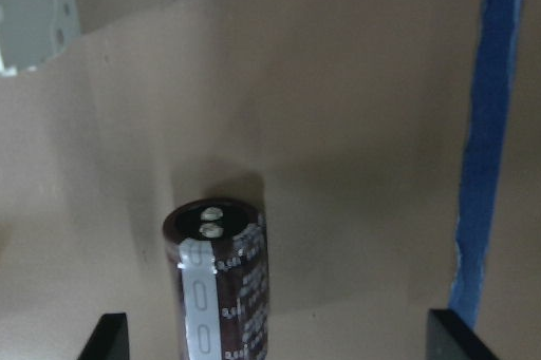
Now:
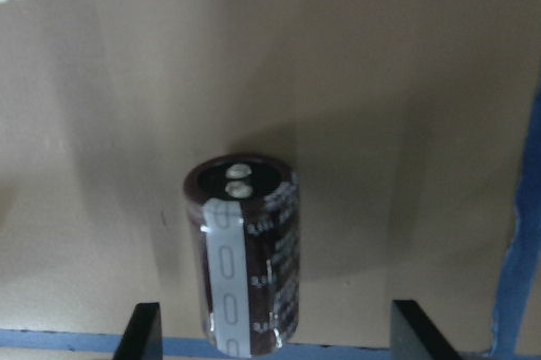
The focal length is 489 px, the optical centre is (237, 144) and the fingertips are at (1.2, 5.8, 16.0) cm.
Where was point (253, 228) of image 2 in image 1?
[223, 264]
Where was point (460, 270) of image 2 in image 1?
[413, 302]
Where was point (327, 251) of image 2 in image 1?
[293, 286]
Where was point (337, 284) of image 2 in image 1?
[304, 317]
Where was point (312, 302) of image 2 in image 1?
[281, 334]
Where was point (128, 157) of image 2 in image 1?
[114, 202]
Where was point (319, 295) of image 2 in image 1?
[288, 327]
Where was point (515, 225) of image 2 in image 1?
[457, 260]
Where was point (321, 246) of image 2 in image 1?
[289, 281]
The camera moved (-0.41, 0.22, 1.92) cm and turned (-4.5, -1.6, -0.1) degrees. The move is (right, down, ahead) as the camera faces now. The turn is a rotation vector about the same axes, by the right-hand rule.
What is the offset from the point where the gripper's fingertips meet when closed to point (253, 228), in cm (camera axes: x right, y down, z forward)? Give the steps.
Same point in image 1: (223, 264)
Lens distortion: small
Corrected for the turn = (223, 264) rotated by (4.5, 1.6, 0.1) degrees = (237, 224)
Shift in x = 237 - 253 = -16 px
Pixels from centre = 237 - 237 = 0 px
Depth = (focal length * move right - pixels from centre * move ahead) / shift = (489 * (-0.41) - 0 * 1.92) / (-16) = (-200.49 - 0) / (-16) = -200.49 / (-16) = 12.5 cm
Right of the camera = (x - centre x) * depth / focal length = (253 - 237) * 12.5 / 489 = 0.4 cm
Down from the camera = (y - centre y) * depth / focal length = (228 - 144) * 12.5 / 489 = 2.1 cm
Offset = (right, down, depth) - fingertips = (0.4, 2.1, 12.5) - (1.2, 5.8, 16.0) = (-0.8, -3.7, -3.5) cm
Would closing now pinch that exact spot? no
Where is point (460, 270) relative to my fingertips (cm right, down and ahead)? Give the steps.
Same point in image 1: (413, 302)
Lens distortion: small
Corrected for the turn = (413, 302) rotated by (4.5, 1.6, 0.1) degrees = (424, 262)
Shift in x = 424 - 460 = -36 px
Pixels from centre = 424 - 237 = 187 px
Depth = (focal length * move right - pixels from centre * move ahead) / shift = (489 * (-0.41) - 187 * 1.92) / (-36) = (-200.49 - 359.04) / (-36) = -559.53 / (-36) = 15.5 cm
Right of the camera = (x - centre x) * depth / focal length = (460 - 237) * 15.5 / 489 = 7.1 cm
Down from the camera = (y - centre y) * depth / focal length = (270 - 144) * 15.5 / 489 = 4.0 cm
Offset = (right, down, depth) - fingertips = (7.1, 4.0, 15.5) - (1.2, 5.8, 16.0) = (5.9, -1.8, -0.5) cm
Would closing now pinch that exact spot? no
